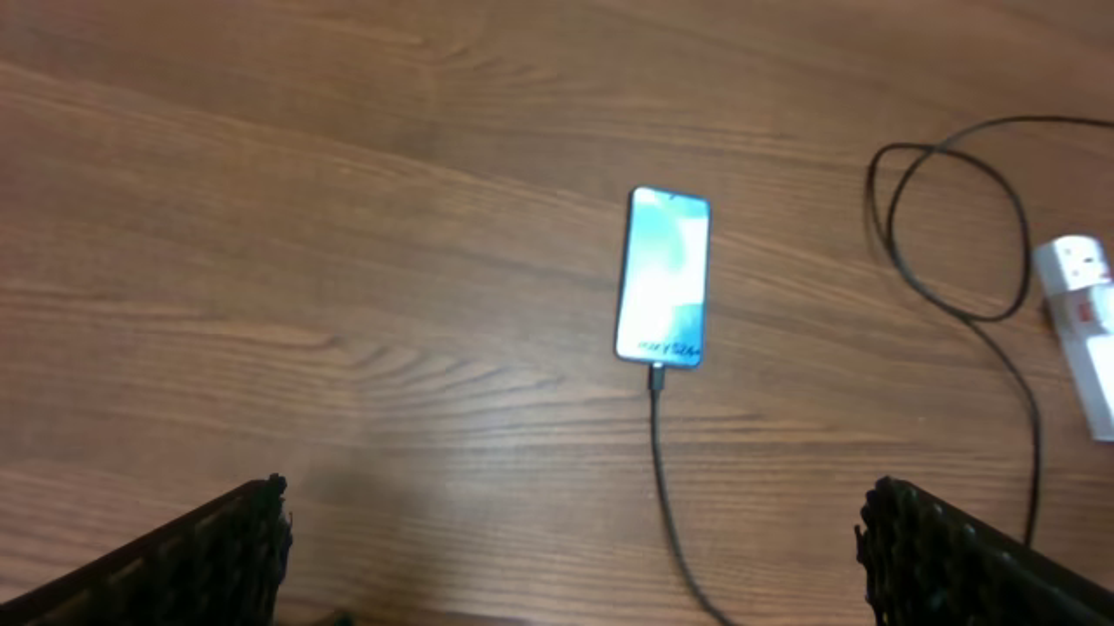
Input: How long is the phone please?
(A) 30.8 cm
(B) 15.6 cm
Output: (B) 15.6 cm
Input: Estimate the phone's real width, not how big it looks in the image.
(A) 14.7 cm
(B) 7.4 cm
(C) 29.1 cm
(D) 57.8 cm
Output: (B) 7.4 cm
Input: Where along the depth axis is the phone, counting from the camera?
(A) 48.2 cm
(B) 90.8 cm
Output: (A) 48.2 cm
